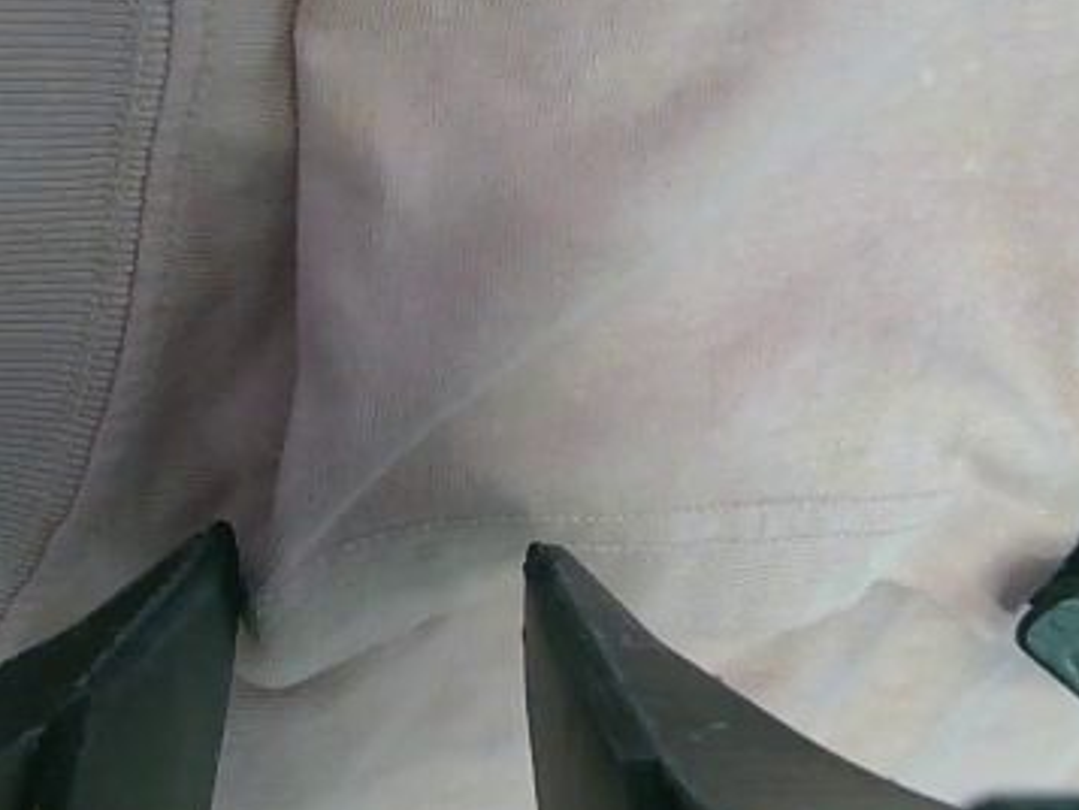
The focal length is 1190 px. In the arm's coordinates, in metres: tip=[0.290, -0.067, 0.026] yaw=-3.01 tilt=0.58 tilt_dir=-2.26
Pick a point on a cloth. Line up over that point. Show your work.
Cloth: pixel (687, 137)
Where the gripper would land: (376, 563)
Gap right in the image ~ 0.044 m
Gap up in the image ~ 0.049 m
Image right, in the arm's axes = (cos(yaw), sin(yaw)) = (cos(-3.01), sin(-3.01)) = (-0.991, -0.131)
Image up, in the arm's axes = (-sin(yaw), cos(yaw)) = (0.131, -0.991)
Move = gap right * image right + gap up * image up = 0.044 * (-0.991, -0.131) + 0.049 * (0.131, -0.991) = (-0.037, -0.054) m
Target = tip + move = (0.290, -0.067) + (-0.037, -0.054) = (0.253, -0.121) m
Distance to move = sqrt((-0.037)**2 + (-0.054)**2) = 0.065 m
Lined up to begin with (within 0.02 m)? 0.065 >= 0.02, so no
